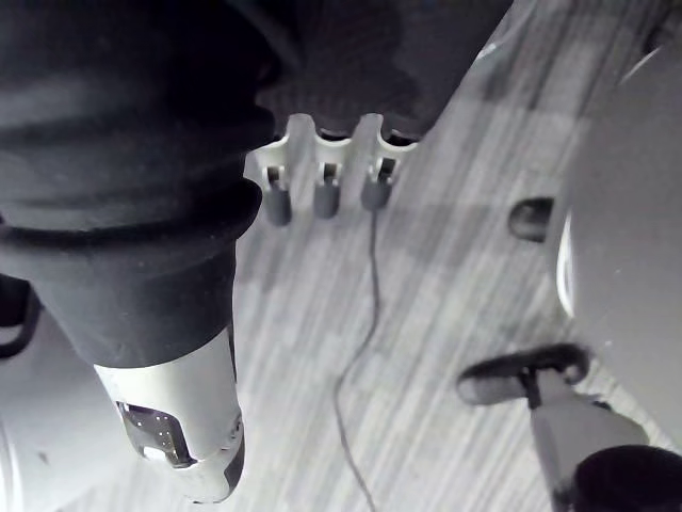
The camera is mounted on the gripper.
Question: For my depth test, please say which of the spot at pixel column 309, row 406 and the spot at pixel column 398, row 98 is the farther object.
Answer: The spot at pixel column 309, row 406.

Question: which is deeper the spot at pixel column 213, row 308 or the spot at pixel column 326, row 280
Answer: The spot at pixel column 326, row 280.

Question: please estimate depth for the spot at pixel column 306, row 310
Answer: Around 0.741 metres.

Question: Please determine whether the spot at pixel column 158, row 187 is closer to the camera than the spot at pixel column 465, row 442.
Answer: Yes.

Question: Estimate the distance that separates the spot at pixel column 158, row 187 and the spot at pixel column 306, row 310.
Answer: Around 0.702 metres.

